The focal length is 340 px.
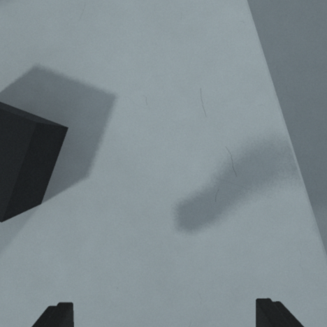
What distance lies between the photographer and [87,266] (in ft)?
0.69

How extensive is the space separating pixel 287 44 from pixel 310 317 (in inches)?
34.72

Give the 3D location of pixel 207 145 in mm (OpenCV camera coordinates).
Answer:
(26, -11, 205)

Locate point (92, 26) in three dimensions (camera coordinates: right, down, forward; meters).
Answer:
(-0.042, -0.081, 0.202)

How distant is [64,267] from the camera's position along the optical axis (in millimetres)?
210

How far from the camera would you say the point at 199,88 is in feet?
0.67

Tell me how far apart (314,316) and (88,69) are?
201mm

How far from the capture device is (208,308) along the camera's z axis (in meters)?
0.21

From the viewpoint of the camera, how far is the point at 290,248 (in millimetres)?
207

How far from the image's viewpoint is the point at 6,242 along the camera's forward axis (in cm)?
21.0

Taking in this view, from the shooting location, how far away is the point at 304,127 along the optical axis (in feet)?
3.14

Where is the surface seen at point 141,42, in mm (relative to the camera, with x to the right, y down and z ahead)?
(-13, -71, 202)

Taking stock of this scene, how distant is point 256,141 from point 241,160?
0.01 m

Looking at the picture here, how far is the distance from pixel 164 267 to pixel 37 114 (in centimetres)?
12.0

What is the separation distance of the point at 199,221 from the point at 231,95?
0.08 m

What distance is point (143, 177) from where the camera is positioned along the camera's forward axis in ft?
0.68

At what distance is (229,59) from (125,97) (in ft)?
0.21

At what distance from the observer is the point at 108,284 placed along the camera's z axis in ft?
0.69
